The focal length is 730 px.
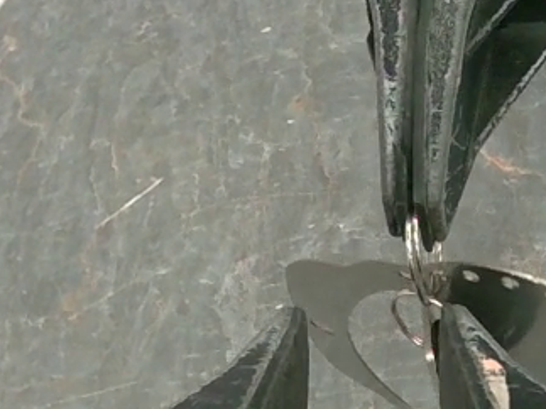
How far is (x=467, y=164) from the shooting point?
154 millimetres

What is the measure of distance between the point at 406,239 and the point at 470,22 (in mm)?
45

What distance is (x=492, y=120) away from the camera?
0.161m

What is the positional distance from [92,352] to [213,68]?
12.17 inches

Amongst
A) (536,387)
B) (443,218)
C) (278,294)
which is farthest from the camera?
(278,294)

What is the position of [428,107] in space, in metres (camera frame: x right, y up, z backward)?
(0.030, 0.019, -0.138)

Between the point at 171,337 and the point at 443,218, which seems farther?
the point at 171,337

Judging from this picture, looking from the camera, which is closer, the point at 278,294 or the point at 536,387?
the point at 536,387

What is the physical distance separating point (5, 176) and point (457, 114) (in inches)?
25.54

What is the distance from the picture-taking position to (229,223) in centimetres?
59.5

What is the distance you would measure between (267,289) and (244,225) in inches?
2.73

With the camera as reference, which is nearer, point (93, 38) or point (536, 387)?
point (536, 387)

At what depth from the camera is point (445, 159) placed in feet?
0.453

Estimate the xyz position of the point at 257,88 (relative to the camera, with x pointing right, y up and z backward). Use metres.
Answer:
(-0.012, 0.107, -0.694)

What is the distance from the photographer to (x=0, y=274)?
0.642m

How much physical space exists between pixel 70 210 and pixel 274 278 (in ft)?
0.716

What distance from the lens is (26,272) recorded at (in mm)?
634

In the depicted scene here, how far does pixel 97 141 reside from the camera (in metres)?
0.717

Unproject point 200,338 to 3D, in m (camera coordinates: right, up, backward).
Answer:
(-0.050, -0.096, -0.533)

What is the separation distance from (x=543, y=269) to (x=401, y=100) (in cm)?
37.6

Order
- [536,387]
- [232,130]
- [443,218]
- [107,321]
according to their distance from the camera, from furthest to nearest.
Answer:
[232,130]
[107,321]
[443,218]
[536,387]

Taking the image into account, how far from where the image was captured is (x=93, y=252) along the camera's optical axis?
24.52 inches

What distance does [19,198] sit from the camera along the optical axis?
2.290ft
